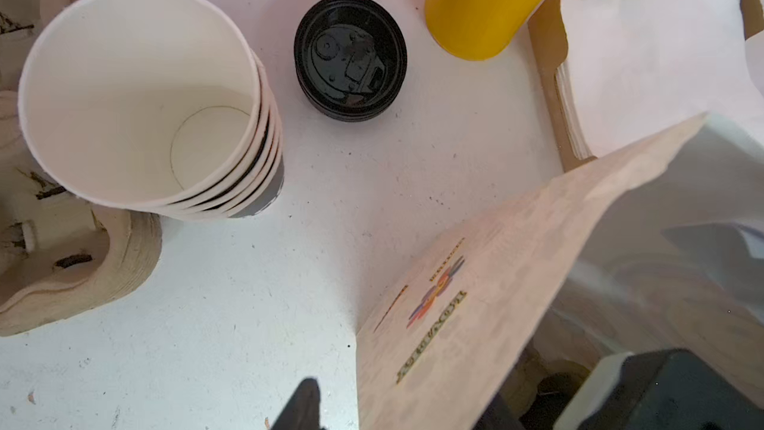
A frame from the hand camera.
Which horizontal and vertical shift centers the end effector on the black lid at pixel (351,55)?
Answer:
Left 36 millimetres, up 24 millimetres
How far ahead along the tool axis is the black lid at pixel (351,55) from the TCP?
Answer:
About 280 millimetres
